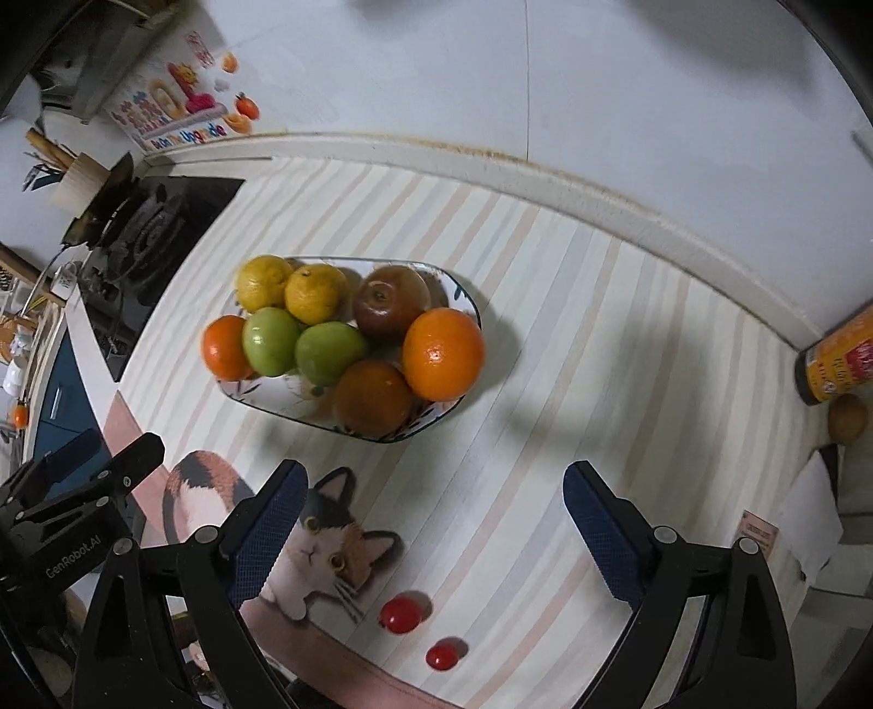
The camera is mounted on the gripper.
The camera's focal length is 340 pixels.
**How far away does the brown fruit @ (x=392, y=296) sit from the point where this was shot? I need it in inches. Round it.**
10 inches.

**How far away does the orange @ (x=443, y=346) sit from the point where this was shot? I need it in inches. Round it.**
8 inches.

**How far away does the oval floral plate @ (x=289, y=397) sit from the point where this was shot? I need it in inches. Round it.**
11 inches.

